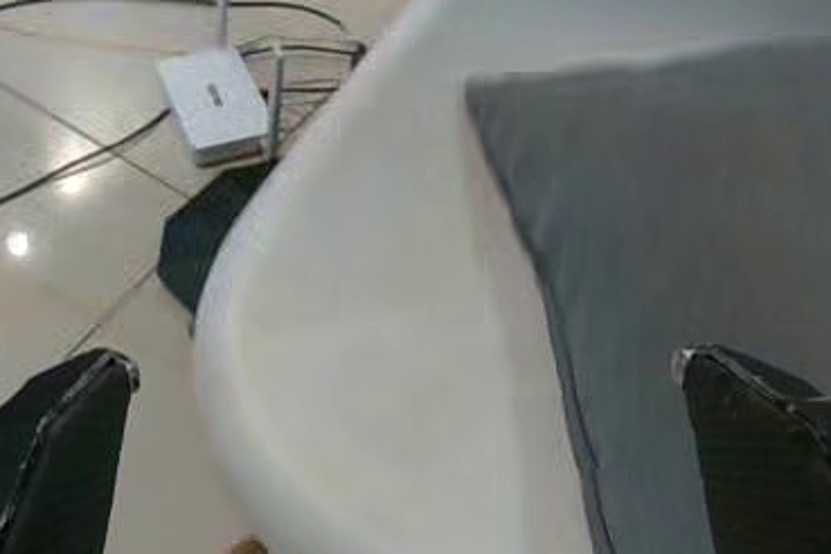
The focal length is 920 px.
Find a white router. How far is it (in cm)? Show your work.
Location: (217, 106)
Endpoints: (157, 66), (234, 50)
Size in pixels = sqrt((234 - 157)^2 + (66 - 50)^2) = 79 px
True size: about 8.7 cm
Depth = focal length * true size / size in pixels = 920 * 8.7 / 79 = 101.3 cm
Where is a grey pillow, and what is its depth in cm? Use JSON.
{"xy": [827, 208], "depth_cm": 40.5}
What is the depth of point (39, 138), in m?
0.984
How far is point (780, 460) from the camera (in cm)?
8.9
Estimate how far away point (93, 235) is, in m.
0.922
